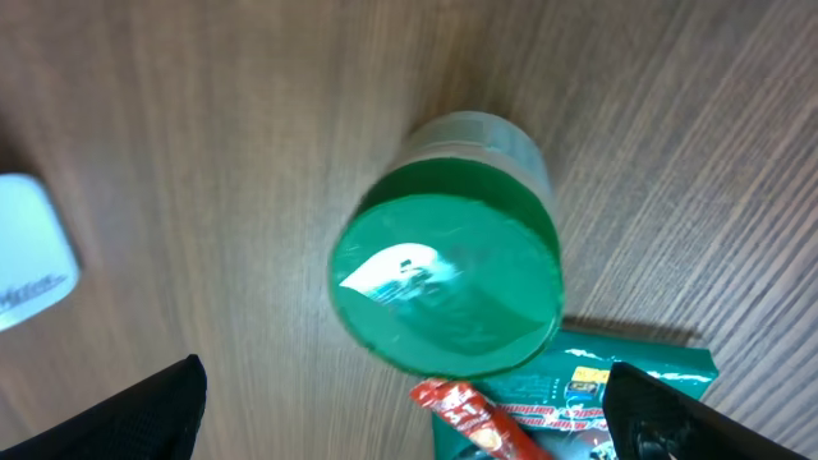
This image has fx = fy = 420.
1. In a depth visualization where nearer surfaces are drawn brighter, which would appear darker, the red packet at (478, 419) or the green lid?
the red packet
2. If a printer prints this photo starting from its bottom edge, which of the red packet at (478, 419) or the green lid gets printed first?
the red packet
